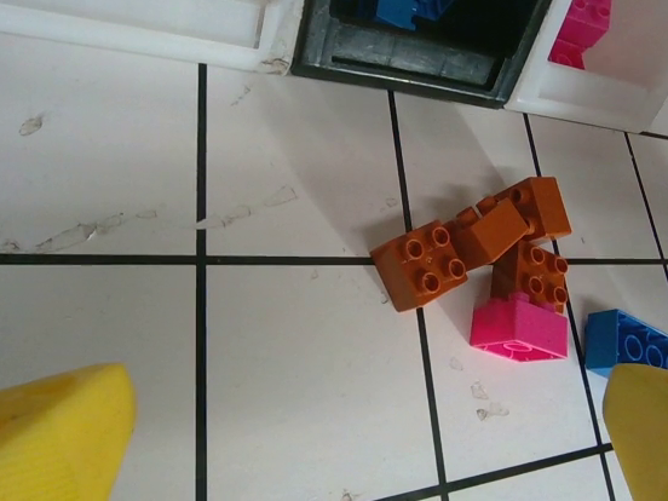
**How wide do my fingers need to spread to hold the pink lego @ column 520, row 326?**
44 mm

**Give me the range from the camera to the pink lego @ column 520, row 326.**
211 mm

**Where along the depth axis is the blue lego @ column 635, row 344, counting from the camera?**
257 mm

